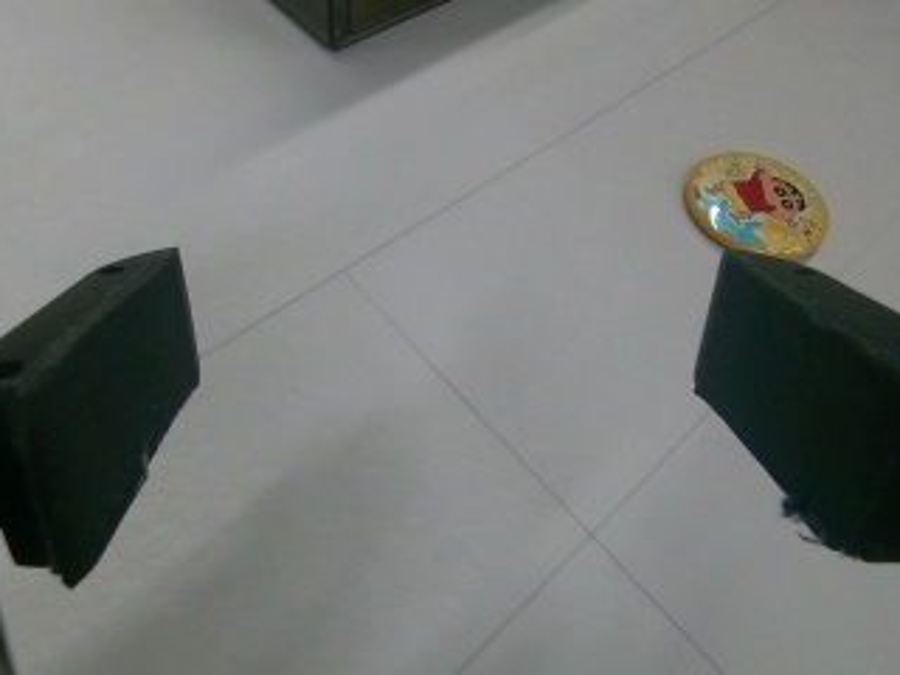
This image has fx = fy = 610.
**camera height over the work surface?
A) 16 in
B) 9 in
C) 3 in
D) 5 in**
D

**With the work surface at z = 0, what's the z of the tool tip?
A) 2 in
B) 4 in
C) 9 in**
A

